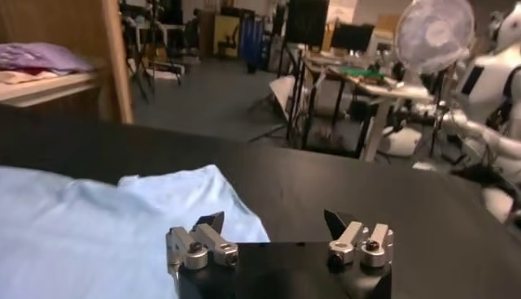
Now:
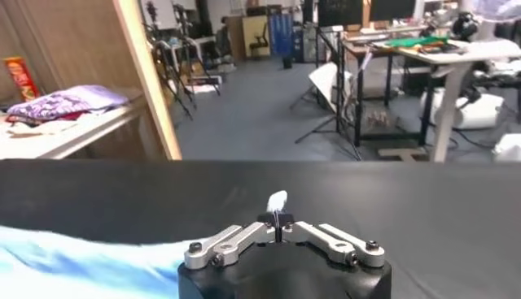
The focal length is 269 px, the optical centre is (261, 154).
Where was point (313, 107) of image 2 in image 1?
[269, 114]
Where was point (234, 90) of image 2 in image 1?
[196, 83]
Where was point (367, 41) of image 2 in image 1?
[324, 63]
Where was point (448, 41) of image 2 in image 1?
[384, 77]
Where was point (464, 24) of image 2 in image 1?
[401, 68]
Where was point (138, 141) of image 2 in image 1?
[94, 111]
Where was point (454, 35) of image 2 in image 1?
[392, 74]
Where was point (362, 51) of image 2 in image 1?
[318, 71]
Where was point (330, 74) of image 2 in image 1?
[288, 85]
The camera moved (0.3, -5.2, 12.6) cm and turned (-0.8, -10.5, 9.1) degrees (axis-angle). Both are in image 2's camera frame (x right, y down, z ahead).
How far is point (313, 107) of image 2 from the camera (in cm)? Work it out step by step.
Match in image 1: (269, 114)
Lens distortion: small
Without the rotation = (269, 114) rotated by (0.8, 10.5, -9.1) degrees = (312, 105)
Disparity in y = 105 - 107 = -2 px, too small to triangulate
Estimated depth: about 326.3 cm
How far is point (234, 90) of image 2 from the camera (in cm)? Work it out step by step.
Match in image 1: (196, 83)
Lens distortion: small
Without the rotation = (196, 83) rotated by (0.8, 10.5, -9.1) degrees = (236, 88)
Disparity in x = 236 - 234 = 2 px, too small to triangulate
Estimated depth: about 445.1 cm
